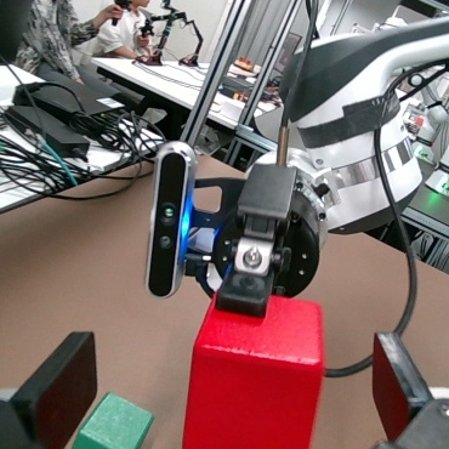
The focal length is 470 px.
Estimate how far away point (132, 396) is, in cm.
50.1
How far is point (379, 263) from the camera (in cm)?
116.2
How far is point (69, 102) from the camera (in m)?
1.15
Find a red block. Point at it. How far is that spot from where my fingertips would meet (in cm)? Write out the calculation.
Where the fingertips would meet: at (236, 342), depth: about 16.4 cm
Red block: at (257, 368), depth: about 23.2 cm
Forward = object depth - fingertip depth = 23.2 - 16.4 = 6.8 cm
Right of the fingertips: about 0.6 cm
Down from the fingertips: about 3.9 cm
Total distance = sqrt(forward^2 + right^2 + down^2) = sqrt(6.8^2 + 0.6^2 + 3.9^2) = 7.9 cm
